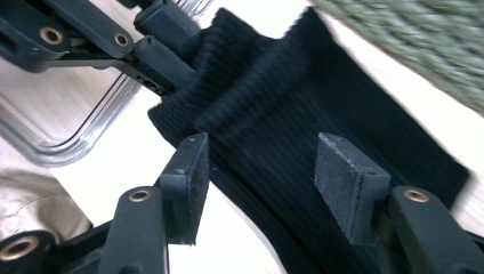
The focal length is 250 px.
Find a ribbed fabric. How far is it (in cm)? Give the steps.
Position in the image: (276, 91)
Edge pixels: (235, 203), (367, 76)
Size in pixels = √((367 - 235)² + (203 - 76)²) = 183 px
Physical size ≈ 9.5 cm
Depth = focal length · physical size / size in pixels = 250 · 9.5 / 183 = 13.0 cm
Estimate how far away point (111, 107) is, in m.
0.15
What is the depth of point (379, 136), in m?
0.12
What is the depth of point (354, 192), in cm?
6.7
